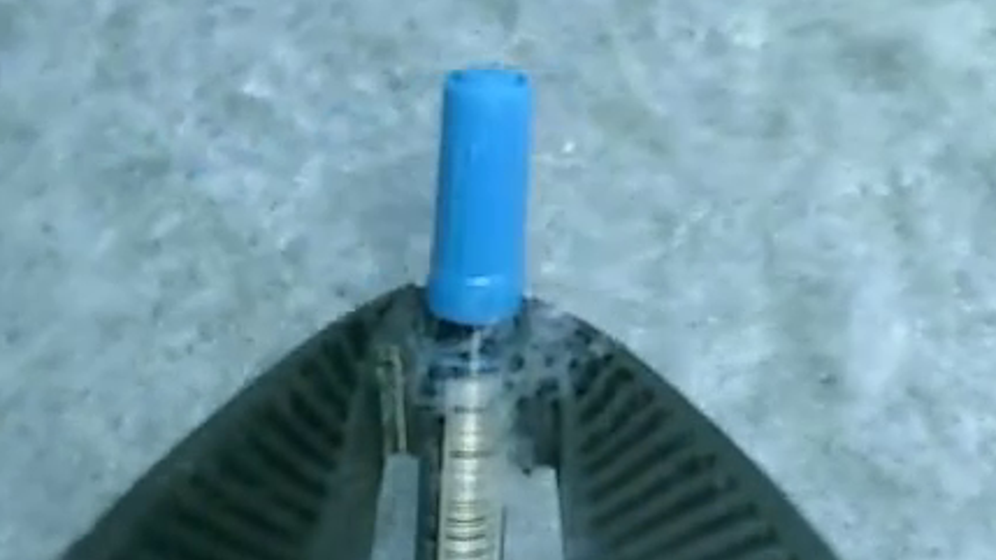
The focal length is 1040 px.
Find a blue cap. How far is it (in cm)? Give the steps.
Location: (484, 182)
Opposite edges: (475, 326), (488, 71)
Span in the image = √((488 - 475)² + (326 - 71)²) = 255 px
Real span ≈ 2.8 cm
Depth = focal length · real span / span in the image = 1040 · 2.8 / 255 = 11.4 cm
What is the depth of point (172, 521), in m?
0.09
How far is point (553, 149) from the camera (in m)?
0.14
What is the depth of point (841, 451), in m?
0.15
